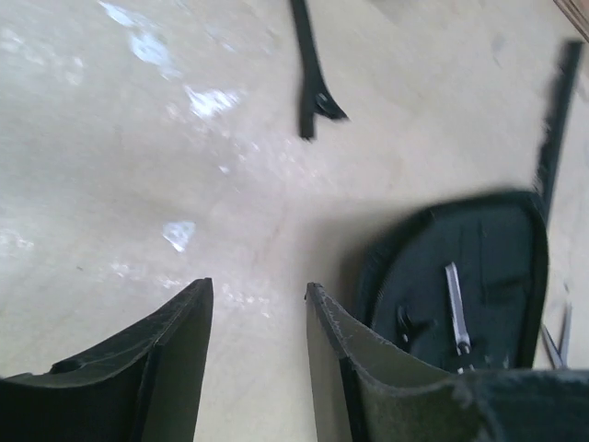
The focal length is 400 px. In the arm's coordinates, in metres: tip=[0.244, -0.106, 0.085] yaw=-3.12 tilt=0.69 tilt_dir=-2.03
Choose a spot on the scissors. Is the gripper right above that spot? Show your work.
Scissors: pixel (556, 352)
Spot straight below the gripper: (213, 237)
Error right in the image ≈ 0.318 m
Error up in the image ≈ -0.143 m
Image right, in the arm's axes = (cos(yaw), sin(yaw)) = (cos(-3.12), sin(-3.12)) = (-1.000, -0.022)
Image up, in the arm's axes = (-sin(yaw), cos(yaw)) = (0.022, -1.000)
Move = error right × image right + error up × image up = 0.318 × (-1.000, -0.022) + (-0.143) × (0.022, -1.000) = (-0.321, 0.136) m
New position = tip + move = (0.244, -0.106) + (-0.321, 0.136) = (-0.077, 0.030) m
Length of the move = √((-0.321)² + 0.136²) = 0.349 m
Lined up (within 0.02 m)? 0.349 ≥ 0.02, so no
